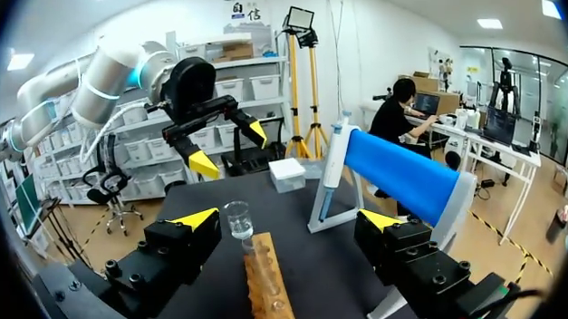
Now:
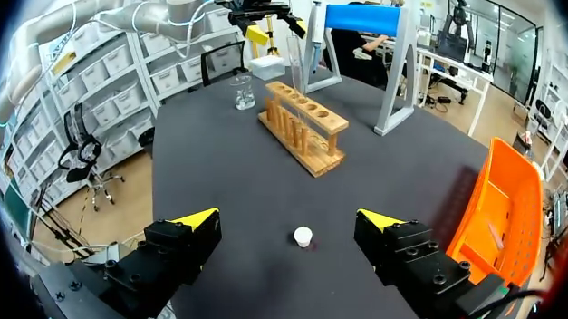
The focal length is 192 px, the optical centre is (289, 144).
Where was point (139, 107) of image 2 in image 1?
[171, 157]
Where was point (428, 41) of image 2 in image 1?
[477, 122]
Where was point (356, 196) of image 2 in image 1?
out of view
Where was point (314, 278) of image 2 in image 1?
out of view
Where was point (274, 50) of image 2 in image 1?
[318, 127]
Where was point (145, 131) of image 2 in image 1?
[173, 182]
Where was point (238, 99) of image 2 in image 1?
[232, 228]
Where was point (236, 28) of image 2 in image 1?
[279, 99]
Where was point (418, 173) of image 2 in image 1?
out of view
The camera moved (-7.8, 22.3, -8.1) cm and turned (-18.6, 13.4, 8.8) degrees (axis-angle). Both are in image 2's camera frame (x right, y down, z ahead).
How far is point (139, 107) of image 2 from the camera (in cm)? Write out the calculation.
Same point in image 1: (171, 157)
Lens distortion: too large to triangulate
Estimated depth ≈ 145.7 cm
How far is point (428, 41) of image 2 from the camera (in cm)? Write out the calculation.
Same point in image 1: (477, 122)
Lens distortion: too large to triangulate
Estimated depth ≈ 126.4 cm
